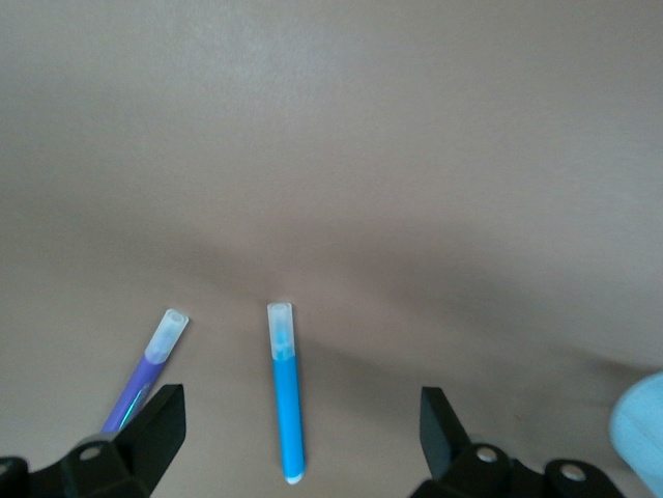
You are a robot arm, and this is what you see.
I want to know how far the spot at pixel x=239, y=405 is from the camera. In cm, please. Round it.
~28 centimetres
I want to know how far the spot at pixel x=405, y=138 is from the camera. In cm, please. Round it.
~23 centimetres
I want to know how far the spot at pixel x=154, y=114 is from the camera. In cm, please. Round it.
~24 centimetres
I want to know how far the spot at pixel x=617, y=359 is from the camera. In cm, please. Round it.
~25 centimetres
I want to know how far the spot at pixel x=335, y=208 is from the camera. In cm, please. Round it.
~24 centimetres
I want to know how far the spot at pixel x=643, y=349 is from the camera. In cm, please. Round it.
~25 centimetres
